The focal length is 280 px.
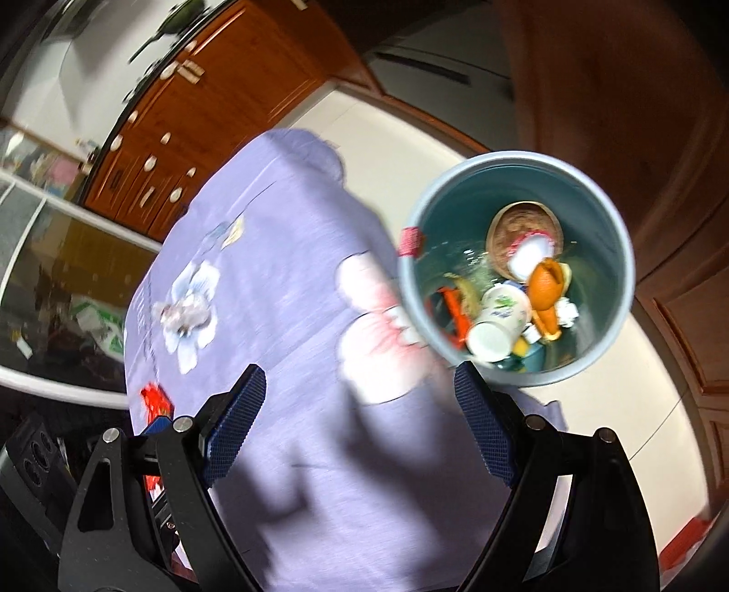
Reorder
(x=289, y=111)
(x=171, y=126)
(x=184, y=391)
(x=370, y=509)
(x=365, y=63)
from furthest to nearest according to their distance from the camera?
(x=289, y=111) > (x=171, y=126) > (x=365, y=63) > (x=184, y=391) > (x=370, y=509)

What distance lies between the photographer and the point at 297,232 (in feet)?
0.889

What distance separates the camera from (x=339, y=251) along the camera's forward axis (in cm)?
24.1

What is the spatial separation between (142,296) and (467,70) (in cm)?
82.1

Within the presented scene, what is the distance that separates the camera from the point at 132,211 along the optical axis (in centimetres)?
104.6

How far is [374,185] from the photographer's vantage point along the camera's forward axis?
0.887m

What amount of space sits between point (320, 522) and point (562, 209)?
409 millimetres

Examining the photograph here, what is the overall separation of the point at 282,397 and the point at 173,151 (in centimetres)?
135.2

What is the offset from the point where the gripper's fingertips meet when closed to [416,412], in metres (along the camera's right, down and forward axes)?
(0.036, 0.043, 0.045)

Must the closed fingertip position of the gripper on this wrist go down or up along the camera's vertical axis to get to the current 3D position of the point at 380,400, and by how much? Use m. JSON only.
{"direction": "down", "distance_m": 0.038}

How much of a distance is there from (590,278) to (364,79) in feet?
3.244

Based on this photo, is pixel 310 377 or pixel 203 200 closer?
pixel 310 377

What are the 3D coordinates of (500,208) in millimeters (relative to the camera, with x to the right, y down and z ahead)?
(179, -109, 315)

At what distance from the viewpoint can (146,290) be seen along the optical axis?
470 millimetres

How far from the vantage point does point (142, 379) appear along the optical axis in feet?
1.299

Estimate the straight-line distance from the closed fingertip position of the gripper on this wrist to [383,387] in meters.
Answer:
0.069

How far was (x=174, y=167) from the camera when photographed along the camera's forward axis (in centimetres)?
104.9

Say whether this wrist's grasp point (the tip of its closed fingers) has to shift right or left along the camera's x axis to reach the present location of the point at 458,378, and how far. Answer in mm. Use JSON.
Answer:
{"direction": "right", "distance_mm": 39}

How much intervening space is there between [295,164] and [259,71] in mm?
1095

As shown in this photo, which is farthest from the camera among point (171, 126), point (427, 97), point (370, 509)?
point (171, 126)

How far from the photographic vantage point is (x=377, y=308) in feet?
0.690

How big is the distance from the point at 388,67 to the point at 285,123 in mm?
784

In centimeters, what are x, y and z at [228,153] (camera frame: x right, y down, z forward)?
(-66.6, -70.7, 116.8)

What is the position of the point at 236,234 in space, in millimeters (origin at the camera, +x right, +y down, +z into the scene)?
(-159, -77, 328)

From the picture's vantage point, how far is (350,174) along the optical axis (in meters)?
0.955

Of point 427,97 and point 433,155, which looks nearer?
point 427,97

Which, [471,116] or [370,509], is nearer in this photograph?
[370,509]
